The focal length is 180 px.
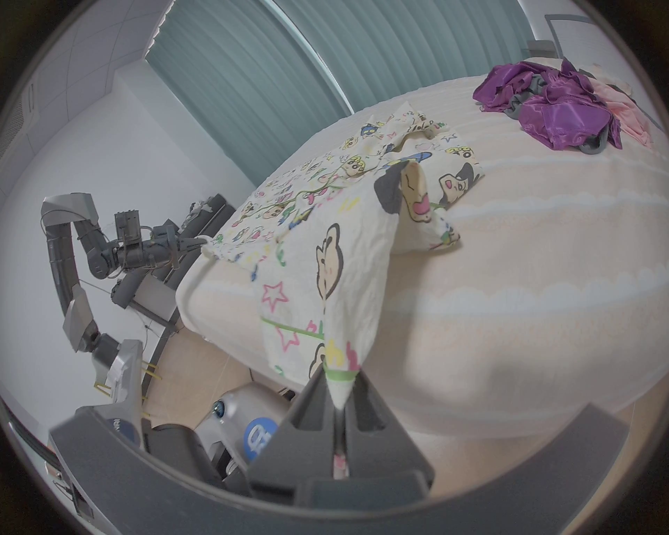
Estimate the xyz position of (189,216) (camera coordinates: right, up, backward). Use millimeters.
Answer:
(-1613, 577, -1627)

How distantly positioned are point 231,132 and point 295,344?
2.502m

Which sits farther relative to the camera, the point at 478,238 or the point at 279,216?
the point at 279,216

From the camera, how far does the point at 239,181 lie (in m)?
2.062

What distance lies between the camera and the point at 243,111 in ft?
4.584

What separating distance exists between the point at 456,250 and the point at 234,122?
244.7cm

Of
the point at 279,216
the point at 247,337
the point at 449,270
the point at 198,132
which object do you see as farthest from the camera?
the point at 198,132

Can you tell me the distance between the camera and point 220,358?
0.843 m

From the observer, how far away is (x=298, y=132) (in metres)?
1.579

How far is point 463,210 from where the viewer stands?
0.115 meters

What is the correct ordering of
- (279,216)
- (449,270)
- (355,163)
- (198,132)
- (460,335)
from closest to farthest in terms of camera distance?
(460,335)
(449,270)
(355,163)
(279,216)
(198,132)

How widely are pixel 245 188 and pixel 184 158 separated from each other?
0.873 m

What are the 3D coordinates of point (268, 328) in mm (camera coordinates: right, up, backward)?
(-48, -45, -124)

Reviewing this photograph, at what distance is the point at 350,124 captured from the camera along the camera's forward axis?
69.6cm

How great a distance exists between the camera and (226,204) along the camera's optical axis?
192.2 cm

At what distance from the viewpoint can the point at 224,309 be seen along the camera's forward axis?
23.2 cm

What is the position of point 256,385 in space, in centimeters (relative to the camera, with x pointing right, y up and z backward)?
(-18.8, -28.4, -36.9)

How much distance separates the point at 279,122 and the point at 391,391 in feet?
7.220

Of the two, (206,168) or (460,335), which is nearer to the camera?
(460,335)

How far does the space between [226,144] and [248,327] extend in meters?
2.543

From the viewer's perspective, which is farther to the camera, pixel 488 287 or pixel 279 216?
pixel 279 216

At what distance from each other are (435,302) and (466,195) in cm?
9.8

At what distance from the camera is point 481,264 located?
9.0cm
